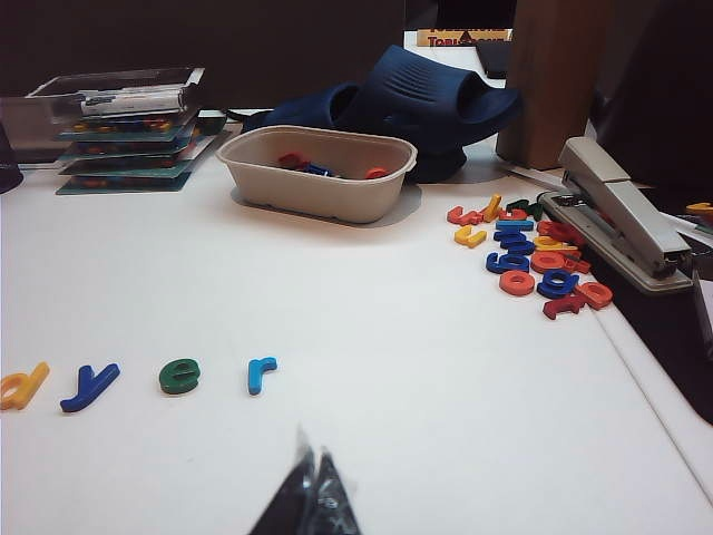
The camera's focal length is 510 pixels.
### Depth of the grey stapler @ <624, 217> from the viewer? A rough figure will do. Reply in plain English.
It's about 15 inches away.

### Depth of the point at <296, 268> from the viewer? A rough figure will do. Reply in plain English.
It's about 16 inches away.

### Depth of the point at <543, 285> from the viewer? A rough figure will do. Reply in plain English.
It's about 14 inches away.

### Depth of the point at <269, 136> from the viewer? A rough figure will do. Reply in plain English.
It's about 21 inches away.

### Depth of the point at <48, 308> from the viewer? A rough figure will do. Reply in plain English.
It's about 14 inches away.

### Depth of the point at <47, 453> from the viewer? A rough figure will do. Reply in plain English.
It's about 10 inches away.

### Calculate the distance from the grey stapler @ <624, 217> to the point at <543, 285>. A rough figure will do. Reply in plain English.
~3 inches

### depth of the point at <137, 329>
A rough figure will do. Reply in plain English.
I'd estimate 14 inches.

